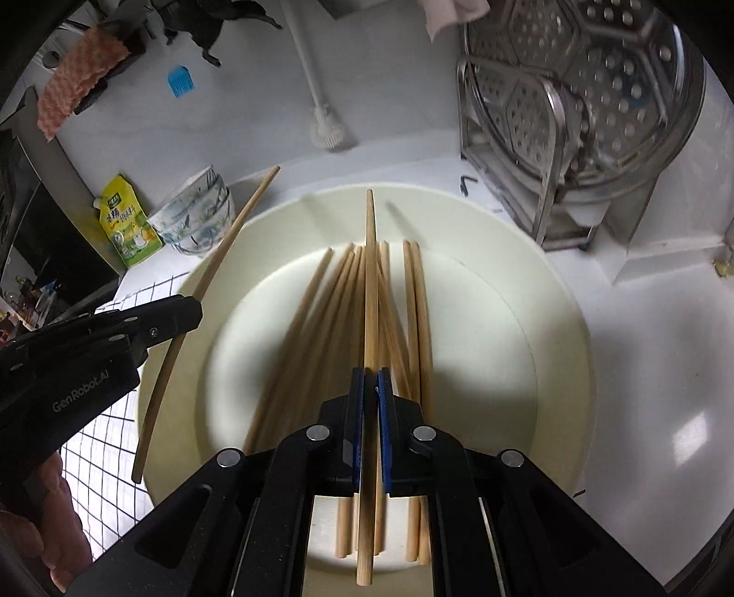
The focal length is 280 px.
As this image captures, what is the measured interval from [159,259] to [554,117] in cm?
57.2

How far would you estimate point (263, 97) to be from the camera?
277mm

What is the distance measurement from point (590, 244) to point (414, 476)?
29.3 centimetres

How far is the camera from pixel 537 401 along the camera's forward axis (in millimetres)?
150

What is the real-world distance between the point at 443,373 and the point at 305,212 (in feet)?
0.559

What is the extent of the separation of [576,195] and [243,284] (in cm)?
29.4

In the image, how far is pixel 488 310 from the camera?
0.192 metres

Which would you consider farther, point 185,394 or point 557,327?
point 185,394

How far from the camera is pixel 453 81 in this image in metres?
0.272

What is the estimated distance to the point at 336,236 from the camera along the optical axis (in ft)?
0.814

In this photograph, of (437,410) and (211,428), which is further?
(211,428)

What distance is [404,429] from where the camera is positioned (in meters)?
0.085

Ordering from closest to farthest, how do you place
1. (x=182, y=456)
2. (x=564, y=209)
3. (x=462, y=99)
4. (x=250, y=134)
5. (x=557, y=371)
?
(x=557, y=371) < (x=182, y=456) < (x=564, y=209) < (x=462, y=99) < (x=250, y=134)

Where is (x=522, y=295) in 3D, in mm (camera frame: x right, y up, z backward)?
(103, 12, -170)

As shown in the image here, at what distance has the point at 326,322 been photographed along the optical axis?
0.213 m

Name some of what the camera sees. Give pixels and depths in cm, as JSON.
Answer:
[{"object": "large cream bowl", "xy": [542, 285], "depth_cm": 14.7}]

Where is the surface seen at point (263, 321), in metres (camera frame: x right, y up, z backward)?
(-0.090, -0.007, -0.230)

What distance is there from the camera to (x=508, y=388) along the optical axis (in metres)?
0.160
